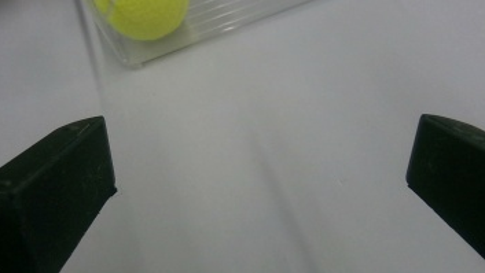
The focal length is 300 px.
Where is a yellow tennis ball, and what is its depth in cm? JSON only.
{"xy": [143, 4], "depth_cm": 19.9}
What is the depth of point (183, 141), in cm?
21.2
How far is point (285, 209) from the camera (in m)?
0.190
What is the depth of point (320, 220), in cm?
18.6
